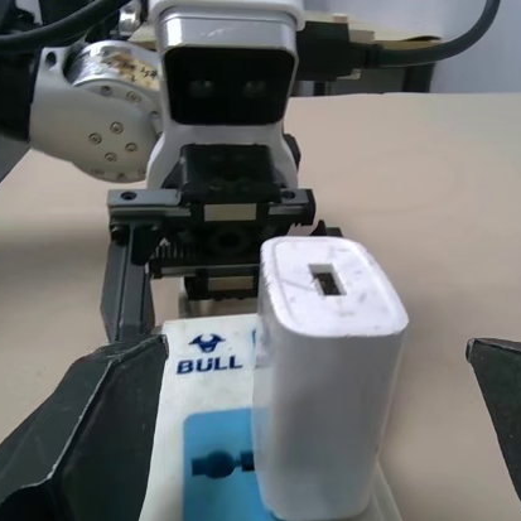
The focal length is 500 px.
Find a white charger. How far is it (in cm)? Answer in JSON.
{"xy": [327, 380], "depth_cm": 9.1}
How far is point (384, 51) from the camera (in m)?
0.17
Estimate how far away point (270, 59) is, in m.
0.15
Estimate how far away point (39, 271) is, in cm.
26.2
